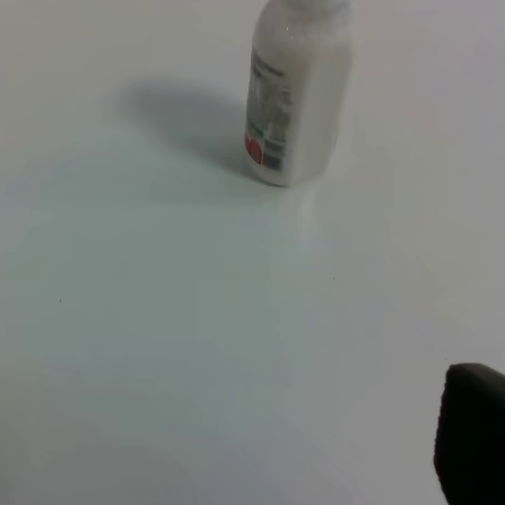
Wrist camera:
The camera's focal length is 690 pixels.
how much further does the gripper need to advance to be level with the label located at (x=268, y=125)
Approximately 12 inches.
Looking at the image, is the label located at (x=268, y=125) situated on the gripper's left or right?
The answer is right.
